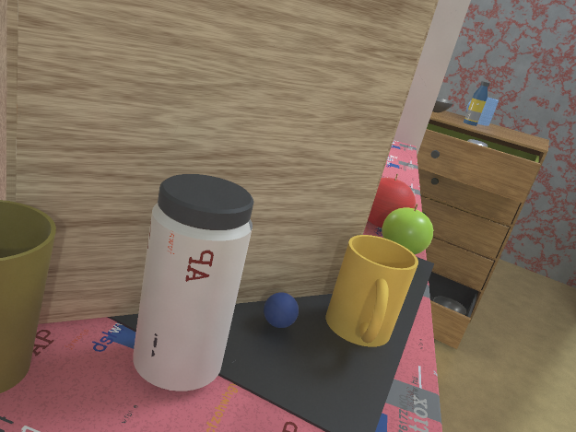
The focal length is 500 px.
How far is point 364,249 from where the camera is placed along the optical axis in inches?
19.91

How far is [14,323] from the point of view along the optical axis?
1.005 feet

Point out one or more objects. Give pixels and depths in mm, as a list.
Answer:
- jar [191,280]: 322 mm
- mug [364,288]: 456 mm
- ball [281,309]: 452 mm

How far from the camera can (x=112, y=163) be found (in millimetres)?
367

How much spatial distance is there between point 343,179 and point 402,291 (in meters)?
0.120

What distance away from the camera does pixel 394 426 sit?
1.289 feet

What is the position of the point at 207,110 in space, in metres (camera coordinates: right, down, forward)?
(-0.063, -0.082, 0.385)

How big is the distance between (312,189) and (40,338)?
26.8 centimetres

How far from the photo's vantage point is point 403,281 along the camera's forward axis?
1.491ft

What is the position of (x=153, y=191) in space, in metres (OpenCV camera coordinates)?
(-0.108, -0.020, 0.393)

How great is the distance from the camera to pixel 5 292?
28.9 centimetres

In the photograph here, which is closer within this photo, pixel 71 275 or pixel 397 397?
pixel 71 275

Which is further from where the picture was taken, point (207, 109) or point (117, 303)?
point (117, 303)

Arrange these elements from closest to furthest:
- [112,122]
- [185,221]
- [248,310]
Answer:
1. [185,221]
2. [112,122]
3. [248,310]

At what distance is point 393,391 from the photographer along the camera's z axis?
0.430m

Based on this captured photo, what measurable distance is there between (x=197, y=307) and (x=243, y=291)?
15.8 centimetres

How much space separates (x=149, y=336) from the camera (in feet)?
1.139

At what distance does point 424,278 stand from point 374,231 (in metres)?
0.135
